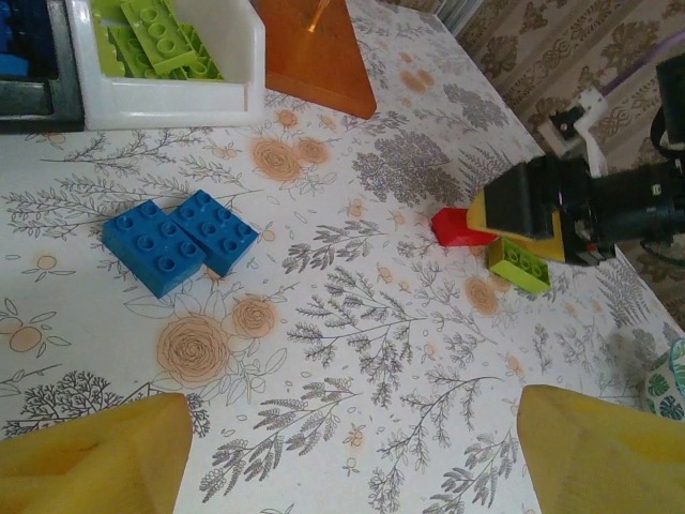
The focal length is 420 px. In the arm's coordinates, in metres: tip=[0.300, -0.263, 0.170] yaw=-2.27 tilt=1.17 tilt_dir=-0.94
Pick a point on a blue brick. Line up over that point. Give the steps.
Blue brick: pixel (141, 236)
Spot straight below the gripper: (200, 497)
Error right in the picture: about -0.061 m
Error up in the picture: about 0.118 m
Picture right, in the arm's axes = (cos(yaw), sin(yaw)) = (cos(-2.27), sin(-2.27)) = (-0.644, -0.765)
Picture up, in the arm's axes = (-sin(yaw), cos(yaw)) = (0.765, -0.644)
Move = error right * picture right + error up * picture up = -0.061 * (-0.644, -0.765) + 0.118 * (0.765, -0.644) = (0.130, -0.029) m
Target = tip + move = (0.300, -0.263) + (0.130, -0.029) = (0.430, -0.292) m
Length of the move = sqrt(0.130^2 + (-0.029)^2) = 0.133 m
Lined up already (within 0.02 m)? 0.133 >= 0.02, so no
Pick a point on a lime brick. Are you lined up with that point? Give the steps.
Lime brick: pixel (510, 261)
Spot straight below the gripper: (200, 497)
Error right in the picture: about 0.242 m
Error up in the picture: about 0.206 m
Picture right, in the arm's axes = (cos(yaw), sin(yaw)) = (cos(-2.27), sin(-2.27)) = (-0.644, -0.765)
Picture up, in the arm's axes = (-sin(yaw), cos(yaw)) = (0.765, -0.644)
Move = error right * picture right + error up * picture up = 0.242 * (-0.644, -0.765) + 0.206 * (0.765, -0.644) = (0.002, -0.318) m
Target = tip + move = (0.300, -0.263) + (0.002, -0.318) = (0.302, -0.581) m
Length of the move = sqrt(0.002^2 + (-0.318)^2) = 0.318 m
Lined up (within 0.02 m)? 0.318 >= 0.02, so no
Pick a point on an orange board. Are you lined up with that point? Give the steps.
Orange board: pixel (315, 66)
Spot straight below the gripper: (200, 497)
Error right in the picture: about 0.029 m
Error up in the picture: about 0.369 m
Picture right, in the arm's axes = (cos(yaw), sin(yaw)) = (cos(-2.27), sin(-2.27)) = (-0.644, -0.765)
Picture up, in the arm's axes = (-sin(yaw), cos(yaw)) = (0.765, -0.644)
Move = error right * picture right + error up * picture up = 0.029 * (-0.644, -0.765) + 0.369 * (0.765, -0.644) = (0.264, -0.260) m
Target = tip + move = (0.300, -0.263) + (0.264, -0.260) = (0.564, -0.523) m
Length of the move = sqrt(0.264^2 + (-0.260)^2) = 0.371 m
Lined up (within 0.02 m)? 0.371 >= 0.02, so no
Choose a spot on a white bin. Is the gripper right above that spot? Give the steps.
White bin: pixel (229, 27)
Spot straight below the gripper: (200, 497)
Error right in the picture: about -0.055 m (measured parallel to the ground, though from here the point appears right of the landing spot)
Error up in the picture: about 0.287 m
Picture right, in the arm's axes = (cos(yaw), sin(yaw)) = (cos(-2.27), sin(-2.27)) = (-0.644, -0.765)
Picture up, in the arm's axes = (-sin(yaw), cos(yaw)) = (0.765, -0.644)
Move = error right * picture right + error up * picture up = -0.055 * (-0.644, -0.765) + 0.287 * (0.765, -0.644) = (0.255, -0.143) m
Target = tip + move = (0.300, -0.263) + (0.255, -0.143) = (0.555, -0.406) m
Length of the move = sqrt(0.255^2 + (-0.143)^2) = 0.292 m
Lined up (within 0.02 m)? 0.292 >= 0.02, so no
